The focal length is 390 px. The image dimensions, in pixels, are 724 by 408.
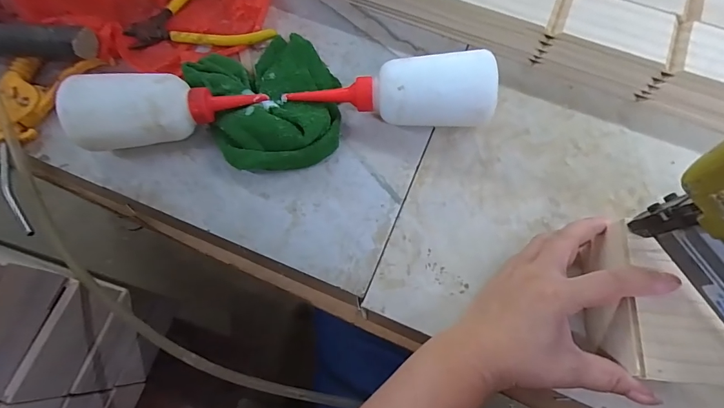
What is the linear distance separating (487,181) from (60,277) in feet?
1.245

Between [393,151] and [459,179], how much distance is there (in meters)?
0.063

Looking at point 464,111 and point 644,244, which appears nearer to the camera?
point 644,244

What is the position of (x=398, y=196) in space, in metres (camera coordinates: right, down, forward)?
(0.031, -0.006, 0.339)

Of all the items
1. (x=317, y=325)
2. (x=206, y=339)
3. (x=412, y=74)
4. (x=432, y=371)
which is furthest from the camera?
(x=206, y=339)

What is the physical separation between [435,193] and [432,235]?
3.8cm

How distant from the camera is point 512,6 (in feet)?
1.145

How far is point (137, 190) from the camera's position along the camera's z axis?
0.344 meters

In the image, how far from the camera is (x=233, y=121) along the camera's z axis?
1.088 feet

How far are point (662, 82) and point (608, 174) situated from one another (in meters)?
0.091

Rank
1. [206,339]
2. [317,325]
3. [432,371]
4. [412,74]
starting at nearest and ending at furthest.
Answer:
[432,371] < [412,74] < [317,325] < [206,339]

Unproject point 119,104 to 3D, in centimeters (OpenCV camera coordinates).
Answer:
(-19.0, -7.8, 30.7)

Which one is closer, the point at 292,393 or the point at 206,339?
the point at 292,393

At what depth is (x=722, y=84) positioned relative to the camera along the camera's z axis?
316mm

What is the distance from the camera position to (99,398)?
0.419m

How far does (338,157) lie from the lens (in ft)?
1.157

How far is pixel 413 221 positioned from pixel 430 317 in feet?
0.261

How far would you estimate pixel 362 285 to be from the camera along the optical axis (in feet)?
1.036

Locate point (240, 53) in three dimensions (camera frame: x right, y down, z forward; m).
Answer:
(-0.121, -0.150, 0.391)

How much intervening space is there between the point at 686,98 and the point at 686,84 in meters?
0.016

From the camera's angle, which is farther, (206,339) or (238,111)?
(206,339)

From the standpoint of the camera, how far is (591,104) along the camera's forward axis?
0.370 m

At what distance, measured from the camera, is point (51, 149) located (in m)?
0.363
